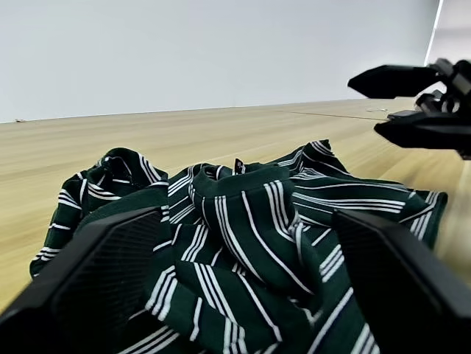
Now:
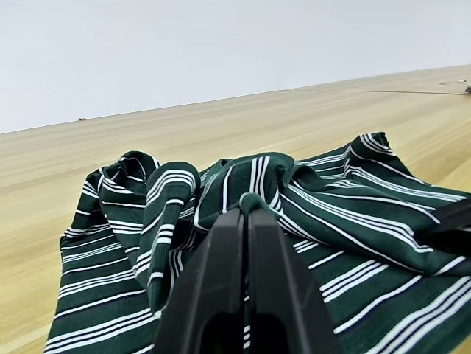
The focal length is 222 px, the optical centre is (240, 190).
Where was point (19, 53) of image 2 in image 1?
out of view
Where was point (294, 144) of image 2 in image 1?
[255, 154]
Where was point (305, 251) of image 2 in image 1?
hidden
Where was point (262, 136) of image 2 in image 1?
[224, 146]
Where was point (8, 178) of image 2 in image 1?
out of view
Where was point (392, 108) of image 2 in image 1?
[332, 128]
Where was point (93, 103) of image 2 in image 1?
[35, 104]
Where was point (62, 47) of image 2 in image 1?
[5, 43]
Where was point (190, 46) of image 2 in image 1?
[149, 56]
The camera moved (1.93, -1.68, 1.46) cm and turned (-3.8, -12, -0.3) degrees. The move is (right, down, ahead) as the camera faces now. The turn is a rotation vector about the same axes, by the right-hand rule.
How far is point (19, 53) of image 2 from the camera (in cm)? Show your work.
Same point in image 1: out of view, so can't triangulate
Depth by eye ~ 51.3 cm
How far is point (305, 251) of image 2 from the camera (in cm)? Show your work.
Same point in image 1: hidden, so can't triangulate
Depth by eye ~ 14.9 cm
